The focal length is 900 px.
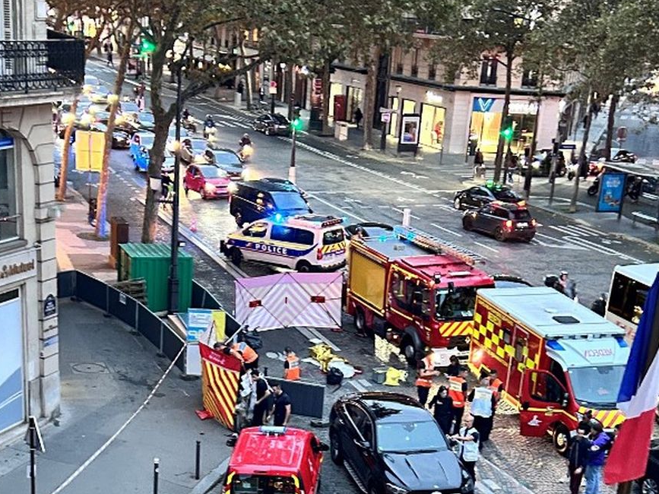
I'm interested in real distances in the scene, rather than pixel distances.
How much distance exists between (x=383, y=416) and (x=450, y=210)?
86.7ft

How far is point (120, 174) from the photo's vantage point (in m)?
47.2

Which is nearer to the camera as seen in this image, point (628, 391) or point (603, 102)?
point (628, 391)

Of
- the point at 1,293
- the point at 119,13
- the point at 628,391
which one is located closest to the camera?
the point at 628,391

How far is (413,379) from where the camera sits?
74.7 feet

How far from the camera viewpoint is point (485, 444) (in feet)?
63.4

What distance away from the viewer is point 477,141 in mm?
59872

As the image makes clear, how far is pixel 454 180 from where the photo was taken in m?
51.4

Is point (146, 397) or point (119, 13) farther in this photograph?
point (119, 13)

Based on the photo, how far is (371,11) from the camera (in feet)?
99.0

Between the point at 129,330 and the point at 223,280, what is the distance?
5.59 metres

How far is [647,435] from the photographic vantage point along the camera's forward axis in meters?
9.88

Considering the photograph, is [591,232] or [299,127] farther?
[299,127]

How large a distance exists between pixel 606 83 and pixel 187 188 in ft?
63.7

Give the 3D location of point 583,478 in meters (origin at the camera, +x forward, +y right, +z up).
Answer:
(16.61, 4.59, -4.20)

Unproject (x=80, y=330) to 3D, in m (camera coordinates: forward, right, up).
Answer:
(24.42, -6.83, -2.29)

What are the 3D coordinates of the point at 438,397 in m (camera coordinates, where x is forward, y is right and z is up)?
(18.80, 2.26, -3.12)

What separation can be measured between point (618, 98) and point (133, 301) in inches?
1244

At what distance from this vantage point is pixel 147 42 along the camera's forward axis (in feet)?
96.8

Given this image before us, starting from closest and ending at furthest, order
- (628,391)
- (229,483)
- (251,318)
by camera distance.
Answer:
(628,391)
(229,483)
(251,318)

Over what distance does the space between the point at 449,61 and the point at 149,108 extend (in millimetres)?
28968

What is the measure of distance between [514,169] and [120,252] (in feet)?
103

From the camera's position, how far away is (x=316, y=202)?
41615mm
